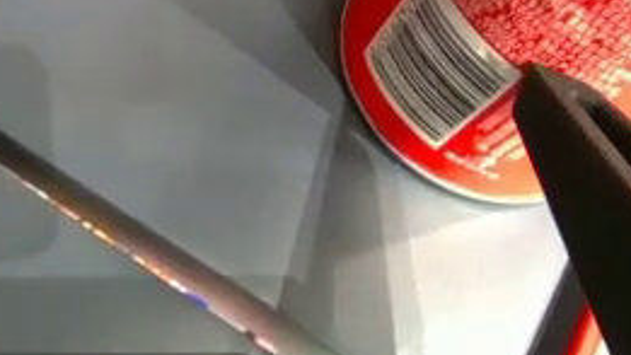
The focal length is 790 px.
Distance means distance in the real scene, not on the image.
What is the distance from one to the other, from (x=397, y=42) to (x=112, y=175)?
0.062 meters

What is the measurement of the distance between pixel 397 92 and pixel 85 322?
0.246ft

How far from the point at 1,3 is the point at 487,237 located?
0.377 ft

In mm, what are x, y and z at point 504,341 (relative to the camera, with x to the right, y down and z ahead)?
(36, 32, 171)

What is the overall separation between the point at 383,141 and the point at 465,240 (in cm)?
2.6

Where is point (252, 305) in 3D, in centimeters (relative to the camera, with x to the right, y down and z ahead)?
(-1.3, 2.5, 16.0)

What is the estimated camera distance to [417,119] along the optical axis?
16.3 centimetres

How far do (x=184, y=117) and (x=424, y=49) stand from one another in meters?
0.051

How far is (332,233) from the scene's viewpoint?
6.63 inches

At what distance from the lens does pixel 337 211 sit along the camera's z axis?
6.69 inches

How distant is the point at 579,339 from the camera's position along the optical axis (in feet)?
0.576

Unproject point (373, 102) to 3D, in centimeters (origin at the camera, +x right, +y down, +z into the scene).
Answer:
(1.1, -1.5, 16.9)

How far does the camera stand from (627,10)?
11.8 cm

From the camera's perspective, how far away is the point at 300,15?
0.183 metres

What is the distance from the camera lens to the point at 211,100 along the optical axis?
17.1 centimetres

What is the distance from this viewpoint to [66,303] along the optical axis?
15.0 centimetres

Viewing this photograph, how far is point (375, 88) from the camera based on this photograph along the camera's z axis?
168 mm
